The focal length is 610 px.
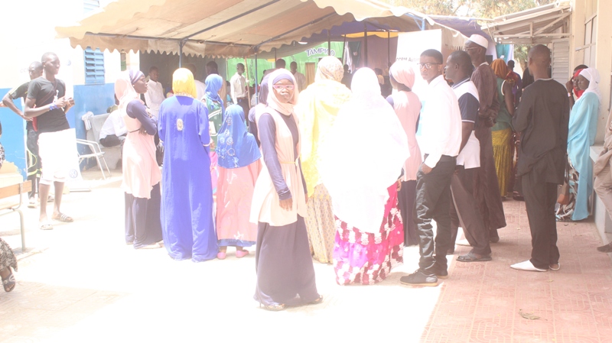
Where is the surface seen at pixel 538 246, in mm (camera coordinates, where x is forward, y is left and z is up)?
(5441, -2056, -664)

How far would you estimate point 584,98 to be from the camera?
279 inches

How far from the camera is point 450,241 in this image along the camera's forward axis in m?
5.19

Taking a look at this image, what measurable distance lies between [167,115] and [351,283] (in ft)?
8.02

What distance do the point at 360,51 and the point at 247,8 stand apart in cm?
775

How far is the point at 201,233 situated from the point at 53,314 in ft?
5.71

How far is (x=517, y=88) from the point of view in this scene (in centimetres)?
1057

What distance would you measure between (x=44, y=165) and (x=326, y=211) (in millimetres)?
3928

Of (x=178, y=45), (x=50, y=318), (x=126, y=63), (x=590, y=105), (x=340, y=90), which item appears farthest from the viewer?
(x=126, y=63)

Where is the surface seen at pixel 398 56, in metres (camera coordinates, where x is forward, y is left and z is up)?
(7.16, -1.07, 1.35)

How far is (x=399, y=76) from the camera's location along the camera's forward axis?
241 inches

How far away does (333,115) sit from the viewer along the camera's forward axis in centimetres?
579

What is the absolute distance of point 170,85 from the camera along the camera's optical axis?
653 inches

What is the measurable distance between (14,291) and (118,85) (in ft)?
7.58

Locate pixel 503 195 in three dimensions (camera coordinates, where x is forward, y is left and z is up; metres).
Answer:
(8.89, -2.86, -0.34)

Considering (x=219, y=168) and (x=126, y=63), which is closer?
(x=219, y=168)

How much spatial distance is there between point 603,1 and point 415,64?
250cm

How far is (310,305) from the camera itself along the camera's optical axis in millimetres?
4801

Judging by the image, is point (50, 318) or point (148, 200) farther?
point (148, 200)

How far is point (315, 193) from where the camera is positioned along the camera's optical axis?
5.91 meters

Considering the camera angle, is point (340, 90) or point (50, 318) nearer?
point (50, 318)

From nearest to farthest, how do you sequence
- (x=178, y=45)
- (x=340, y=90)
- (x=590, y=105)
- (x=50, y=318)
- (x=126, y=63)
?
(x=50, y=318) < (x=340, y=90) < (x=590, y=105) < (x=178, y=45) < (x=126, y=63)

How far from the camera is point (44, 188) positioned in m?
7.74
